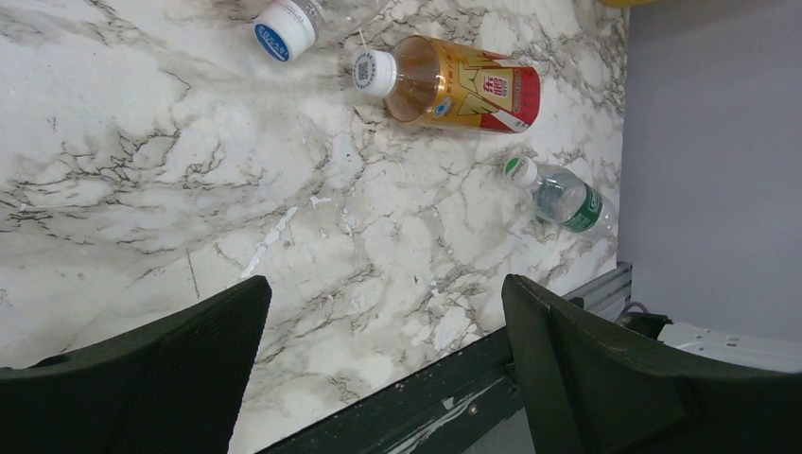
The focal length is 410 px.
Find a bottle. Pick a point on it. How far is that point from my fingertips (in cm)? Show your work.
Where the fingertips would meet: at (384, 283), depth ≈ 14.9 cm
Bottle: at (446, 84), depth ≈ 29.5 cm
Forward = object depth - fingertip depth = 29.5 - 14.9 = 14.6 cm
Right of the fingertips ≈ 3.8 cm
Down from the fingertips ≈ -12.5 cm
Distance = sqrt(forward^2 + right^2 + down^2) = sqrt(14.6^2 + 3.8^2 + (-12.5)^2) = 19.6 cm
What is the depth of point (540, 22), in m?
0.493
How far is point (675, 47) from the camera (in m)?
0.669
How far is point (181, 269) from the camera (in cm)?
24.6
